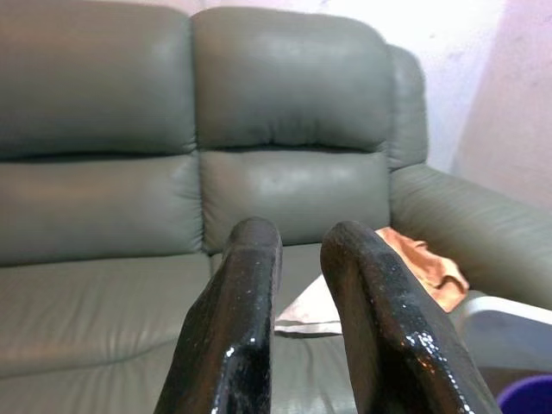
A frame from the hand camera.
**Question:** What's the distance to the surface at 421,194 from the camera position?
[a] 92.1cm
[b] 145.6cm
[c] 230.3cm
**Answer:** a

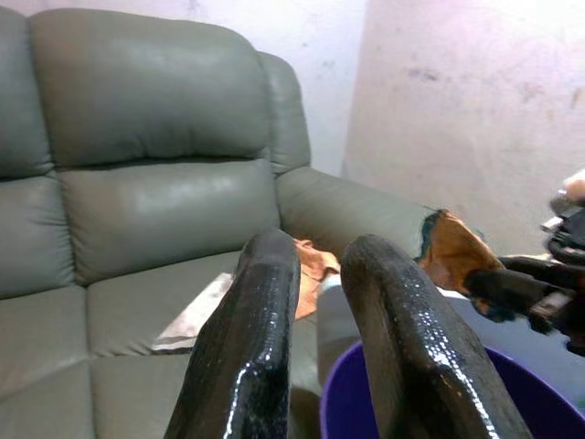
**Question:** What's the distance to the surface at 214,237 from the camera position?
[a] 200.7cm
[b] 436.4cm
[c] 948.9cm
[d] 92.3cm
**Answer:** d

